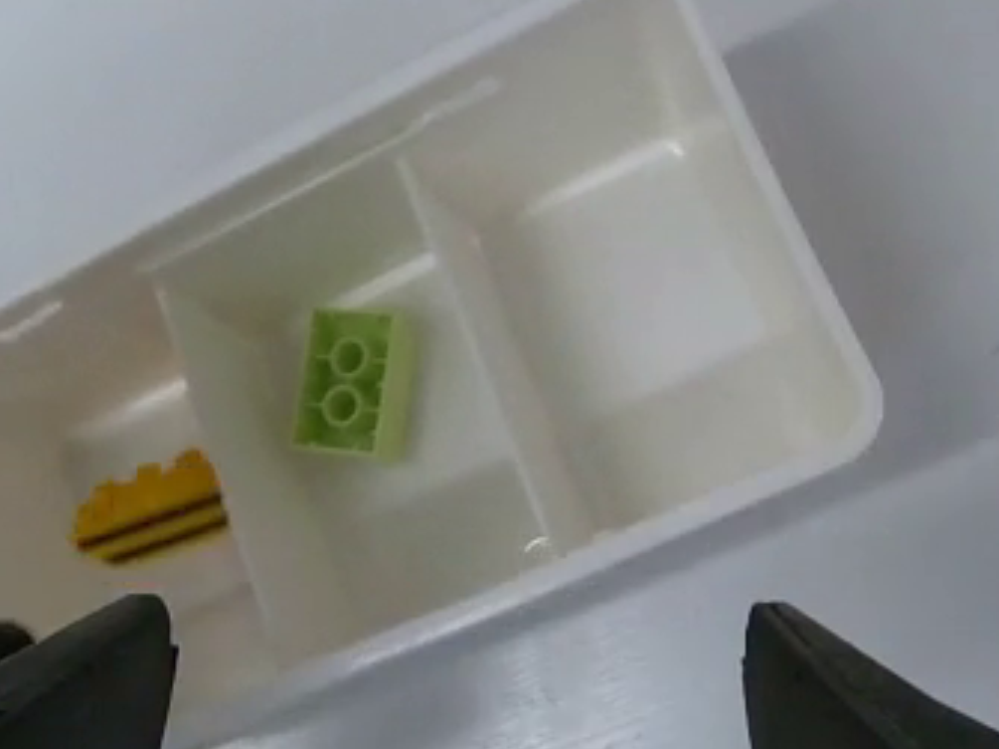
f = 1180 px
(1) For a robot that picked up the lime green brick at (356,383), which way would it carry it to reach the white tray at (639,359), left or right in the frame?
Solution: Right.
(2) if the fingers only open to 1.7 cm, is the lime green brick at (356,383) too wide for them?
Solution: Yep.
